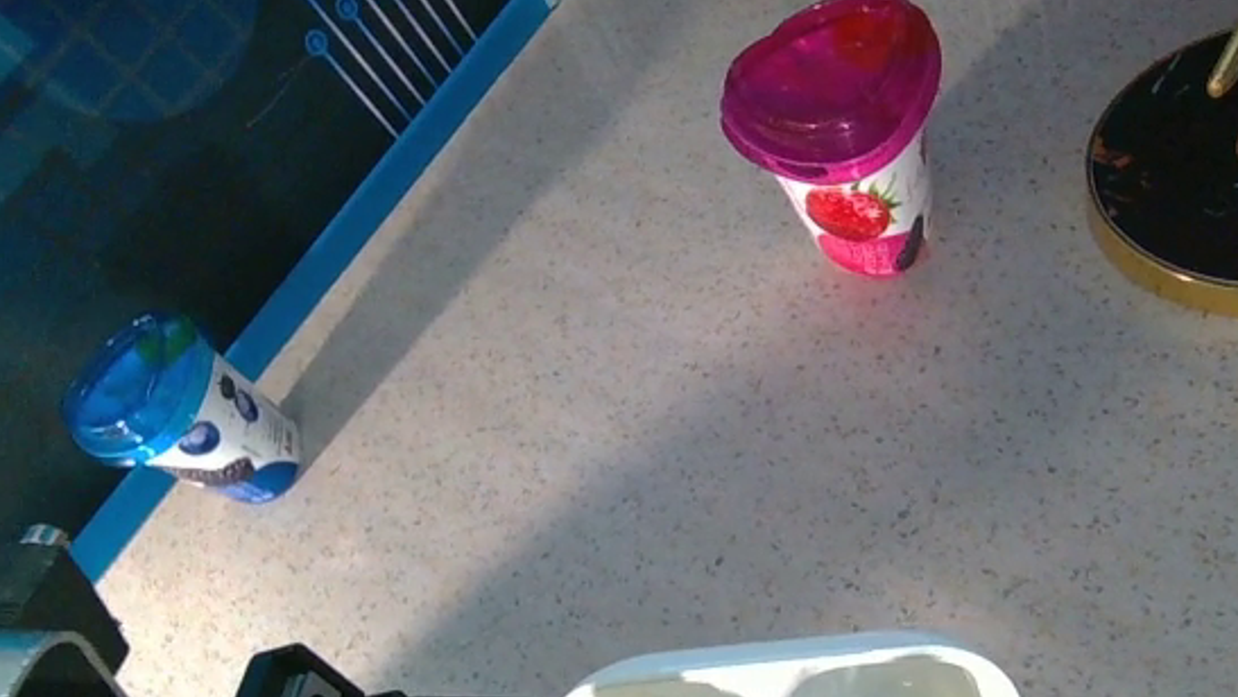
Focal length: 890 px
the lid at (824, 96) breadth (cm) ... 9
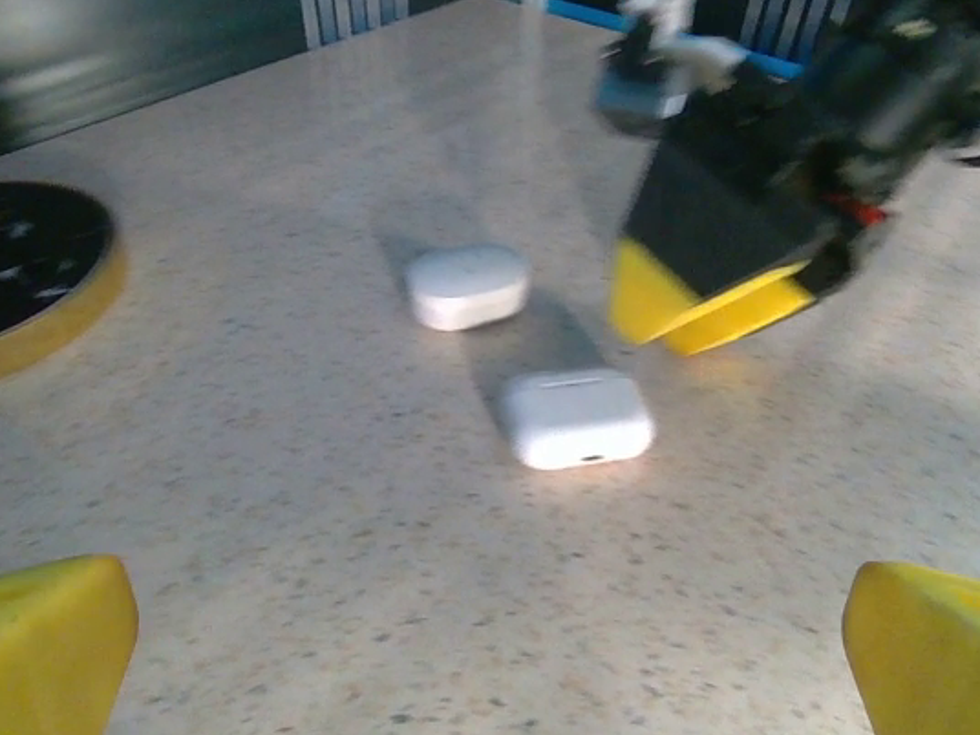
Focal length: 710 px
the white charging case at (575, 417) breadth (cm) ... 4
